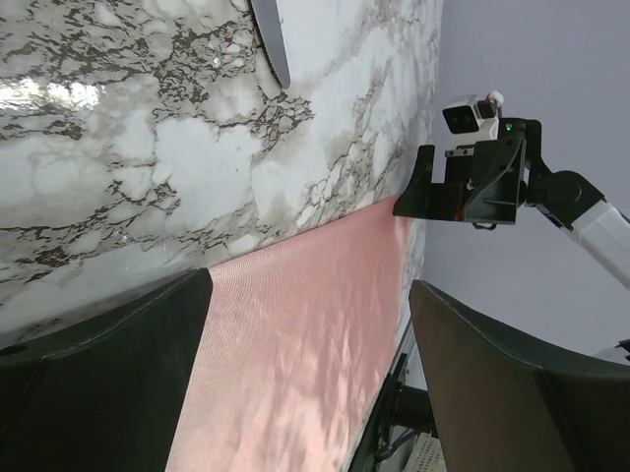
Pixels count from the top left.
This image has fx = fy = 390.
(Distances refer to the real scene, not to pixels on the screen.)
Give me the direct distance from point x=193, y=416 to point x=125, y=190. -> Approx. 4 in
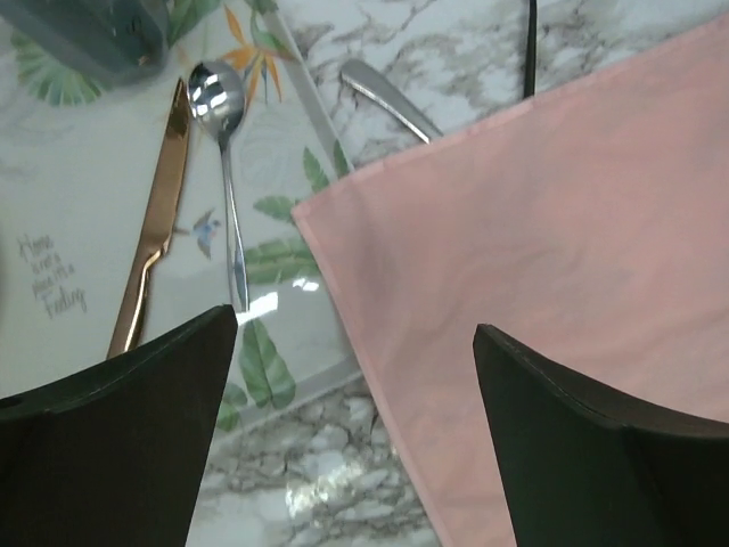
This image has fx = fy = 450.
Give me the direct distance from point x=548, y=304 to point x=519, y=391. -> Approx. 9 in
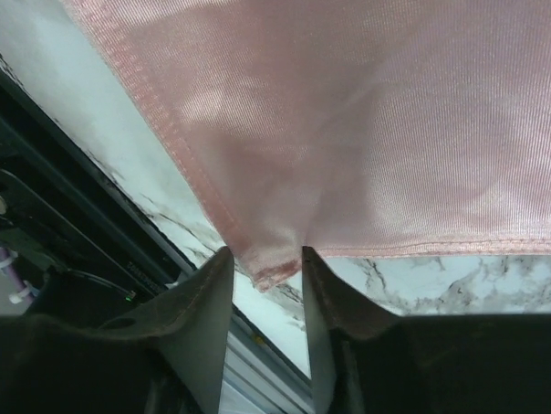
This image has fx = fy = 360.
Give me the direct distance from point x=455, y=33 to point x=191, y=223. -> Approx. 5 in
